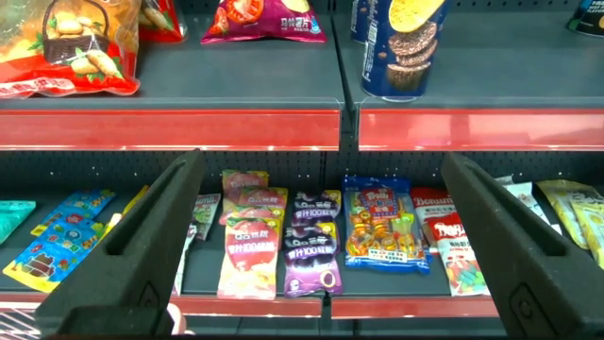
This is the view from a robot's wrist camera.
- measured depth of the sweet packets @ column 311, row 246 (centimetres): 62.7
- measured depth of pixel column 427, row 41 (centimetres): 26.8
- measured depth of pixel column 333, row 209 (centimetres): 69.1
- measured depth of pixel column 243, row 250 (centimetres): 60.2
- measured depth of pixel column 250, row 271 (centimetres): 58.5
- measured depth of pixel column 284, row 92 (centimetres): 31.8
